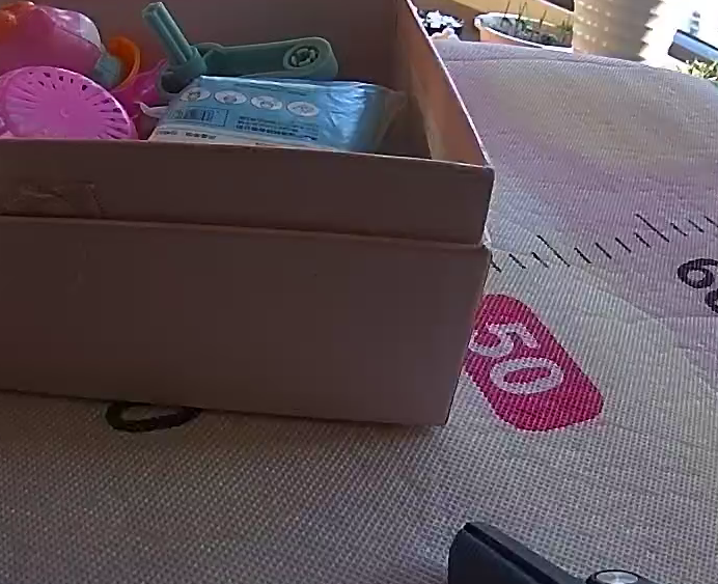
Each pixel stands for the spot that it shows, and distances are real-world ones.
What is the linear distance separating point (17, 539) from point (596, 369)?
160 millimetres

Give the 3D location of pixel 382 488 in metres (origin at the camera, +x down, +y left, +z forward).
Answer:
(0.044, -0.006, 0.171)

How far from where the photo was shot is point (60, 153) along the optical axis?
14.2cm

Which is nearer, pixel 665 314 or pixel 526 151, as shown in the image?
pixel 665 314

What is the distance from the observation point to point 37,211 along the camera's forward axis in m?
0.15

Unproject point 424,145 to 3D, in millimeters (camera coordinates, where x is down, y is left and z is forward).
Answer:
(-42, -20, 222)

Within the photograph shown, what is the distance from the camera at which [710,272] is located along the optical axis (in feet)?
0.88

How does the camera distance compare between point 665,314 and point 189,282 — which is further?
point 665,314

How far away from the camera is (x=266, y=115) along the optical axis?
20.9 centimetres

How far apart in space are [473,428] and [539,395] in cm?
2.5

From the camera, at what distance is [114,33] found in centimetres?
29.7

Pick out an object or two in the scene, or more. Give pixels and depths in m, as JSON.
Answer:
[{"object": "pink toy", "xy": [39, 35], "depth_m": 0.254}, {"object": "mat", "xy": [288, 528], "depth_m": 0.158}, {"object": "tan cardboard box", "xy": [102, 289], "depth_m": 0.160}, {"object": "blue packet", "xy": [278, 113], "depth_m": 0.212}, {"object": "pink round basket", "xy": [39, 108], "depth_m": 0.202}]

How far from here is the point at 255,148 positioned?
14.5cm

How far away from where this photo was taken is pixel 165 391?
17.9cm

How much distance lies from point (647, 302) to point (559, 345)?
0.05 m

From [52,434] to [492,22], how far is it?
2245mm

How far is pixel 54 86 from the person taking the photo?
8.29 inches

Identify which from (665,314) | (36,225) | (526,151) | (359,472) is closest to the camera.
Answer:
(36,225)
